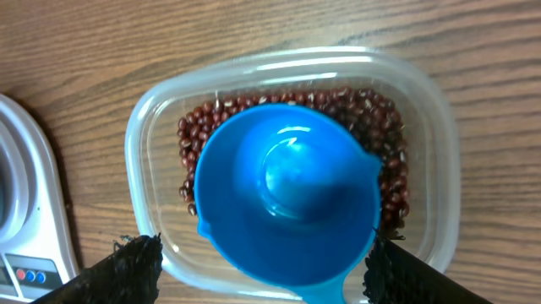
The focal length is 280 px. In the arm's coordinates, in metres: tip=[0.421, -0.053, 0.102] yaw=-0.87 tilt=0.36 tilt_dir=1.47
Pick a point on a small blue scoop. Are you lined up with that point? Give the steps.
Small blue scoop: at (288, 190)
Spot straight below the gripper: (298, 190)
Error right in the picture ≈ -0.006 m
Error up in the picture ≈ -0.001 m
Picture right, in the arm's axes = (cos(yaw), sin(yaw)) = (cos(-0.87), sin(-0.87)) = (0.645, -0.764)
Picture up, in the arm's axes = (-sin(yaw), cos(yaw)) = (0.764, 0.645)
Move = error right × picture right + error up × picture up = -0.006 × (0.645, -0.764) + (-0.001) × (0.764, 0.645) = (-0.005, 0.004) m
Goal = tip + move = (0.421, -0.053) + (-0.005, 0.004) = (0.416, -0.049) m
Length of the move = √((-0.005)² + 0.004²) = 0.006 m
Lined up (within 0.02 m)? 0.006 < 0.02, so yes
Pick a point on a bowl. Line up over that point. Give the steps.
Bowl: at (431, 241)
Spot straight below the gripper: (298, 190)
Error right in the picture ≈ 0.062 m
Error up in the picture ≈ -0.008 m
Picture right, in the arm's axes = (cos(yaw), sin(yaw)) = (cos(-0.87), sin(-0.87)) = (0.645, -0.764)
Picture up, in the arm's axes = (-sin(yaw), cos(yaw)) = (0.764, 0.645)
Move = error right × picture right + error up × picture up = 0.062 × (0.645, -0.764) + (-0.008) × (0.764, 0.645) = (0.034, -0.053) m
Goal = tip + move = (0.421, -0.053) + (0.034, -0.053) = (0.455, -0.106) m
Length of the move = √(0.034² + (-0.053)²) = 0.063 m
Lined up to begin with (within 0.02 m)? 0.063 ≥ 0.02, so no
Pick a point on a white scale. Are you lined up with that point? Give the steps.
White scale: at (38, 265)
Spot straight below the gripper: (298, 190)
Error right in the picture ≈ -0.256 m
Error up in the picture ≈ -0.107 m
Picture right, in the arm's axes = (cos(yaw), sin(yaw)) = (cos(-0.87), sin(-0.87)) = (0.645, -0.764)
Picture up, in the arm's axes = (-sin(yaw), cos(yaw)) = (0.764, 0.645)
Move = error right × picture right + error up × picture up = -0.256 × (0.645, -0.764) + (-0.107) × (0.764, 0.645) = (-0.247, 0.127) m
Goal = tip + move = (0.421, -0.053) + (-0.247, 0.127) = (0.174, 0.074) m
Length of the move = √((-0.247)² + 0.127²) = 0.278 m
Lined up (within 0.02 m)? 0.278 ≥ 0.02, so no
